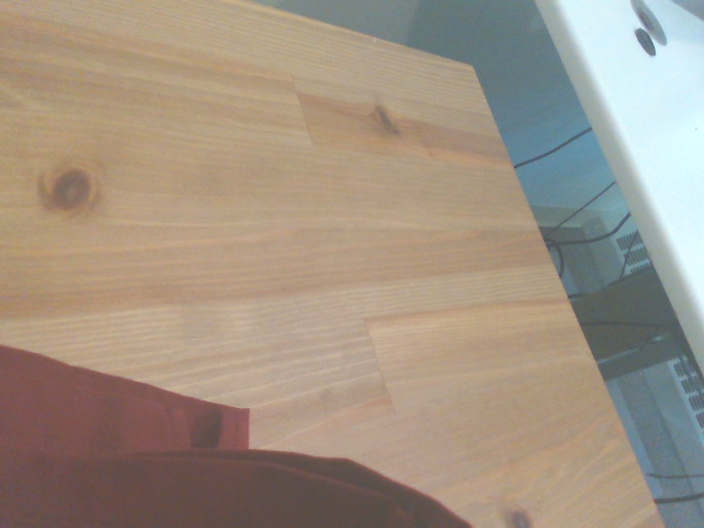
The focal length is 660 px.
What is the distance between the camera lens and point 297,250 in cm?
31.0

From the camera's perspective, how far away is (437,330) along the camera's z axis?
35.2cm

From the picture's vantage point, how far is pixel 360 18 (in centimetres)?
86.9

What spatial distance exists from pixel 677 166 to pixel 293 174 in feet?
1.369

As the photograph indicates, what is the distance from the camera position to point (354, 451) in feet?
0.932

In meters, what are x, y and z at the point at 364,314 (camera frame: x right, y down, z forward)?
(0.008, 0.020, 0.322)

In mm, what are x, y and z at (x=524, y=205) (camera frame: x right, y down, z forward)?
(123, -47, 467)

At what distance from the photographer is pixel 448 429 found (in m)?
0.327

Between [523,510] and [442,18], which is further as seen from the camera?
[442,18]

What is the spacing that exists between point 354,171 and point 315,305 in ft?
0.304

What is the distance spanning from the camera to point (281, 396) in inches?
10.65

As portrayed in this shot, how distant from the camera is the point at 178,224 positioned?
0.895 feet

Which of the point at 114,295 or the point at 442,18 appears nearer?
the point at 114,295

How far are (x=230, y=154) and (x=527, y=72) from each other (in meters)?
0.926

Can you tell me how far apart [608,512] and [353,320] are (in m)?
0.195

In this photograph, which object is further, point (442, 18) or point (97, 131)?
point (442, 18)

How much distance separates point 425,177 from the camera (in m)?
0.402

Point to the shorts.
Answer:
(132, 462)
